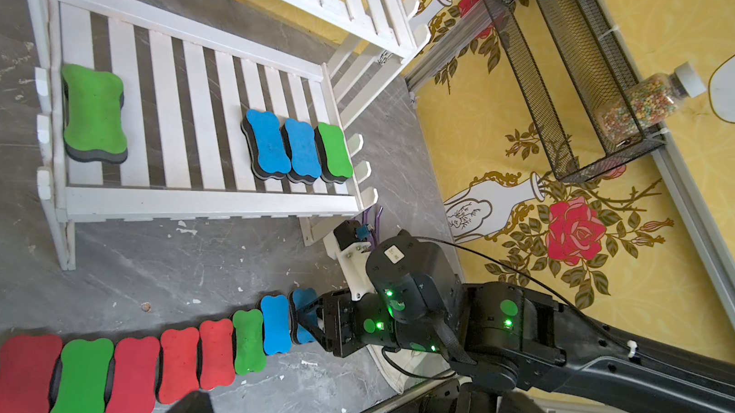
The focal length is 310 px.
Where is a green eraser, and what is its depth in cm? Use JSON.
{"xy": [95, 111], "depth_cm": 23.5}
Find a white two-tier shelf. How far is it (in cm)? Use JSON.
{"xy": [214, 202], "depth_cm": 28.1}
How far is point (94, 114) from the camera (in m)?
0.23
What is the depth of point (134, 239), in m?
0.36
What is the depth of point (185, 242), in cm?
38.8
